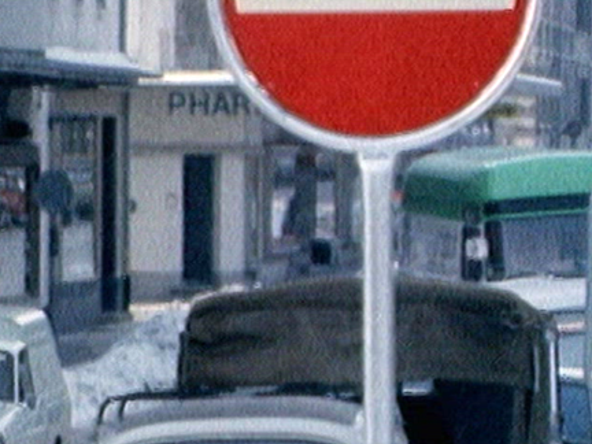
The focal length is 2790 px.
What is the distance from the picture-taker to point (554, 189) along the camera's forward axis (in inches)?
1411

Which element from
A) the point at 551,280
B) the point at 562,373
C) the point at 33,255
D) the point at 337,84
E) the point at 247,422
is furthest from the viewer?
the point at 33,255

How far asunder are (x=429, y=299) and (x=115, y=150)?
3247cm

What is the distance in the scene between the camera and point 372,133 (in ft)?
14.1

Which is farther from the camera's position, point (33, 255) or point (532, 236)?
point (33, 255)

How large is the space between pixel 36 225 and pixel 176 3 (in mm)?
10329

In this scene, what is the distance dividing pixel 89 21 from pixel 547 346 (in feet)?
95.7

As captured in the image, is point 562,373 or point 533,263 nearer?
point 562,373

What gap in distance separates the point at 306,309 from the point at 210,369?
747 mm

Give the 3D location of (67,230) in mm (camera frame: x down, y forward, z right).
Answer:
(143, 44584, -3642)

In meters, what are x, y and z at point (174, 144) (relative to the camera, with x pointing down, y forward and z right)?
(-1.51, 54.47, -2.36)

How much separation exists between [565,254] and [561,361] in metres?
14.7

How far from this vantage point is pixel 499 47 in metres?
4.31

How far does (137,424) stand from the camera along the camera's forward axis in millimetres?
11506

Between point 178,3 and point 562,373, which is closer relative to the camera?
point 562,373

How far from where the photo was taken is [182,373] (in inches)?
681

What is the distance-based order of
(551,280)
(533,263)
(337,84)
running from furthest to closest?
(533,263) → (551,280) → (337,84)

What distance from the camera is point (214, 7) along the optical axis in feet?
14.3

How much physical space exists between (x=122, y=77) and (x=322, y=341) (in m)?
24.0

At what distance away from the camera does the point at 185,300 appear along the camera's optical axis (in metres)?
50.0

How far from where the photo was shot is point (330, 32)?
170 inches

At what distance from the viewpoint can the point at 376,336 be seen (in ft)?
13.9

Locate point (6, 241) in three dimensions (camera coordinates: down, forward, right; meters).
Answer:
(0.29, 41.37, -4.29)
